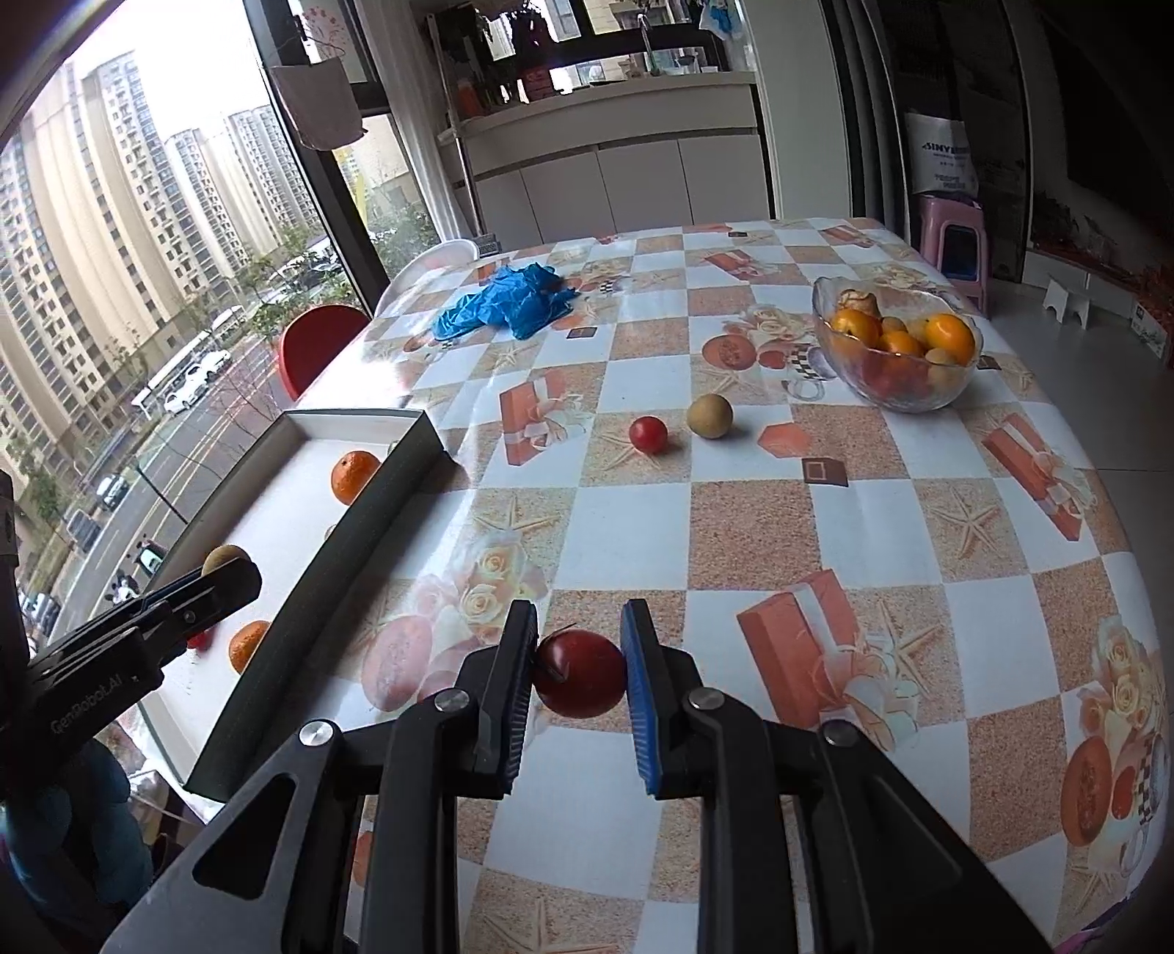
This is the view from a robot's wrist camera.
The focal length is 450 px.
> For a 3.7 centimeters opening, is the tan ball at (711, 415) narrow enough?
Yes.
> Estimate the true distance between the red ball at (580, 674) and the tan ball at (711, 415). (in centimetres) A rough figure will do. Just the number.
18
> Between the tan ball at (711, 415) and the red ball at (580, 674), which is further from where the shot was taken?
tan ball
